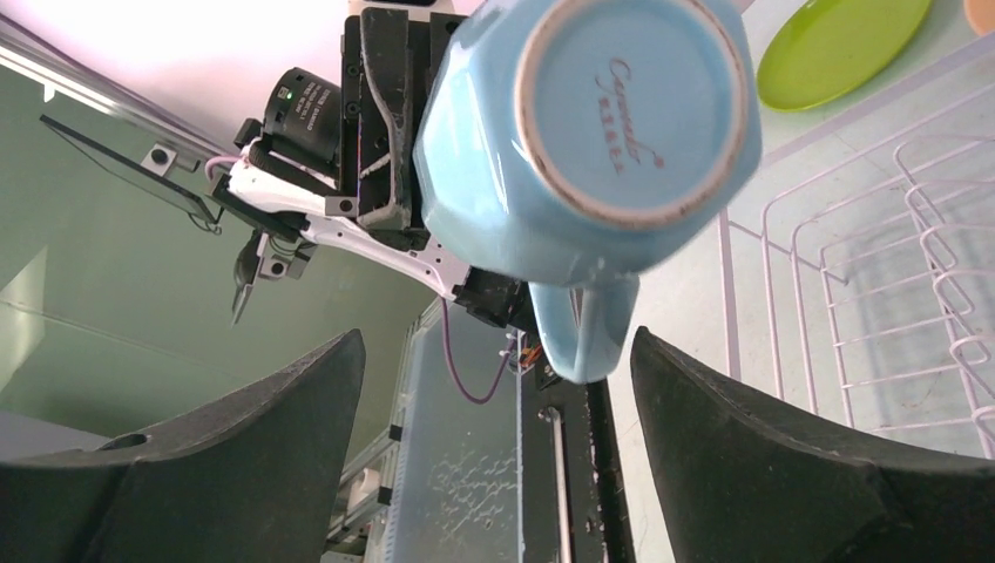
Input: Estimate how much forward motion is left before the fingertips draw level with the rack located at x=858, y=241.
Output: Around 17.8 cm
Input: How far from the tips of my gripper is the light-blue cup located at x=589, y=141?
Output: Around 7.4 cm
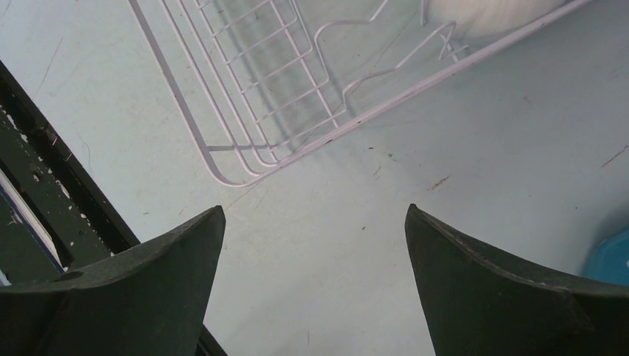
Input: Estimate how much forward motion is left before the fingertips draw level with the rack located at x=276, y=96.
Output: Around 17.1 cm
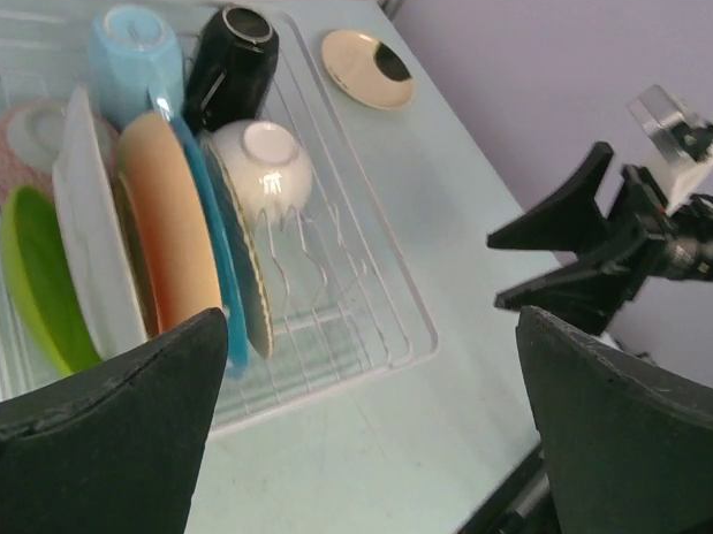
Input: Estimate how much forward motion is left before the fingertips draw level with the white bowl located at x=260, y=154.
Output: Around 28.7 cm
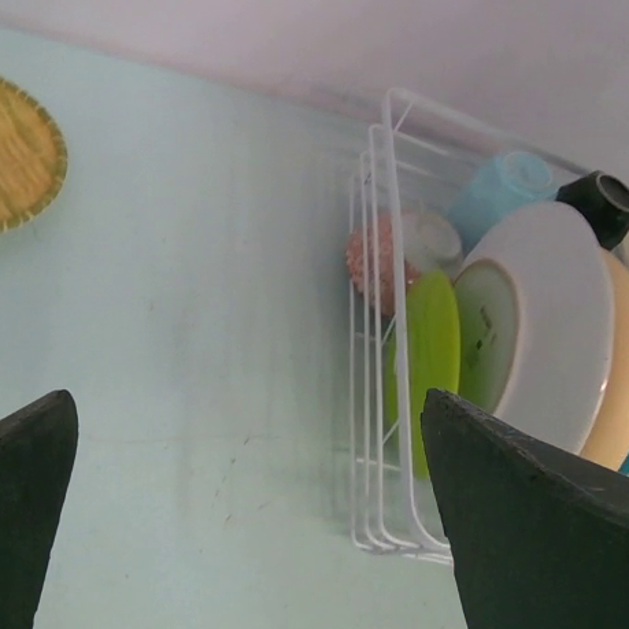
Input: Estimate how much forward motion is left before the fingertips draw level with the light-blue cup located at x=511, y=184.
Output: Around 33.1 cm
